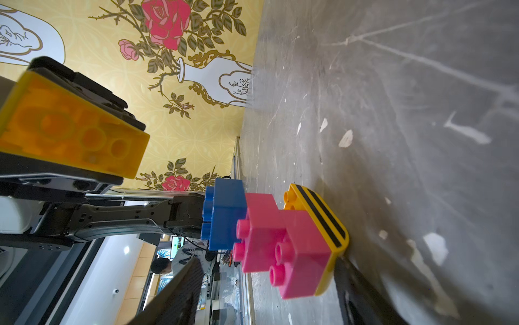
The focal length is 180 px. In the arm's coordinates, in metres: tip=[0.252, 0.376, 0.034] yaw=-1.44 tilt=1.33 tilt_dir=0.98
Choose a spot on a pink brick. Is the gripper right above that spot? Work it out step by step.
Pink brick: at (280, 245)
Spot straight below the gripper: (266, 267)
Error right in the image ≈ 0.020 m
Error up in the image ≈ 0.014 m
Image right, in the arm's axes = (cos(yaw), sin(yaw)) = (cos(-1.44), sin(-1.44)) = (0.130, -0.991)
Image up, in the arm's axes = (-sin(yaw), cos(yaw)) = (0.991, 0.130)
Move = error right × image right + error up × image up = 0.020 × (0.130, -0.991) + 0.014 × (0.991, 0.130) = (0.016, -0.018) m
Target = tip + move = (0.252, 0.376) + (0.016, -0.018) = (0.268, 0.358) m
Distance to move = √(0.016² + (-0.018)²) = 0.024 m
Lined up (within 0.02 m)? 0.024 ≥ 0.02, so no
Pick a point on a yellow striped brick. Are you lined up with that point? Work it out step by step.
Yellow striped brick: at (323, 222)
Spot straight below the gripper: (266, 267)
Error right in the image ≈ 0.018 m
Error up in the image ≈ 0.022 m
Image right, in the arm's axes = (cos(yaw), sin(yaw)) = (cos(-1.44), sin(-1.44)) = (0.130, -0.991)
Image up, in the arm's axes = (-sin(yaw), cos(yaw)) = (0.991, 0.130)
Move = error right × image right + error up × image up = 0.018 × (0.130, -0.991) + 0.022 × (0.991, 0.130) = (0.024, -0.015) m
Target = tip + move = (0.252, 0.376) + (0.024, -0.015) = (0.276, 0.361) m
Distance to move = √(0.024² + (-0.015)²) = 0.028 m
Lined up (within 0.02 m)? 0.028 ≥ 0.02, so no
